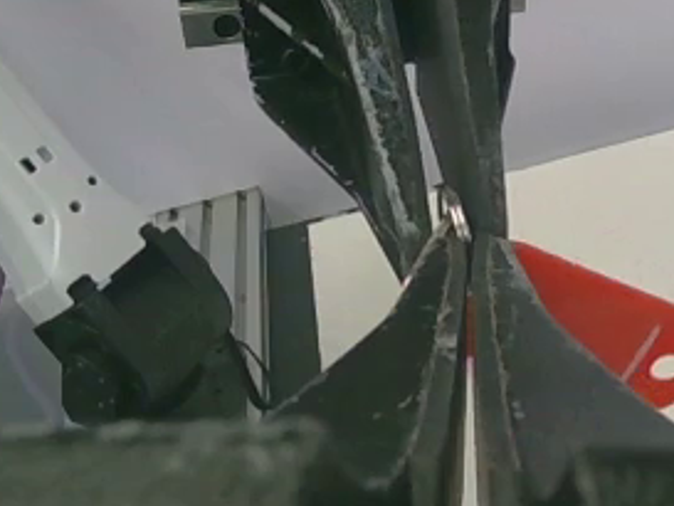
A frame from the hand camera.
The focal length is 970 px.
> How far away from the viewer does the spot at [302, 267] sit?
(A) 48.4 centimetres (B) 75.5 centimetres (C) 117.8 centimetres
(B) 75.5 centimetres
> camera to the spot at [164, 80] distance pls
(A) 8.8 centimetres (B) 79.8 centimetres (C) 18.4 centimetres (D) 38.3 centimetres
(B) 79.8 centimetres
> Depth-wise, the spot at [670, 77] or the spot at [376, 406]: which comes first?
(A) the spot at [376, 406] (B) the spot at [670, 77]
(A) the spot at [376, 406]
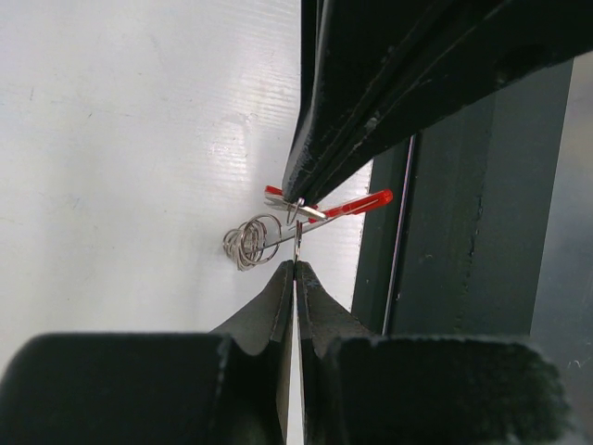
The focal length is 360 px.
> How far away from the viewer does the spot at [504, 209] sit?
(A) 12.3 centimetres (B) 19.7 centimetres (C) 31.6 centimetres
(C) 31.6 centimetres
> camera to the spot at [507, 261] distance pls
(A) 31.8 centimetres (B) 19.2 centimetres (C) 11.6 centimetres
(A) 31.8 centimetres
> Depth-wise, the spot at [27, 197] or the spot at [310, 337]: which comes first?
(A) the spot at [27, 197] (B) the spot at [310, 337]
(B) the spot at [310, 337]
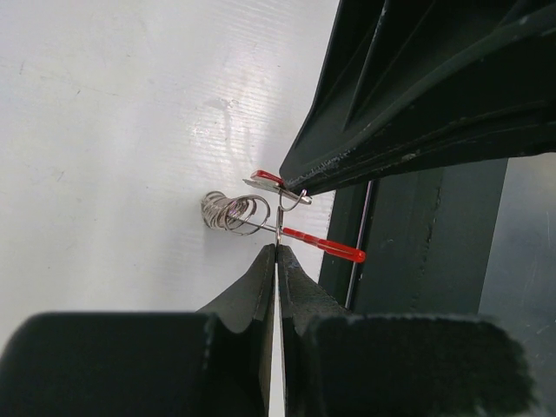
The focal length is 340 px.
> How far away from the viewer does the spot at [519, 253] sit?
(A) 34.0 centimetres (B) 18.0 centimetres
(A) 34.0 centimetres
> camera to the spot at [195, 277] distance pls
(A) 54.7 centimetres (B) 8.1 centimetres (C) 15.3 centimetres (D) 29.0 centimetres
(D) 29.0 centimetres
> Depth-wise, the spot at [486, 391] or the spot at [286, 34]: which comes first?
(A) the spot at [486, 391] (B) the spot at [286, 34]
(A) the spot at [486, 391]
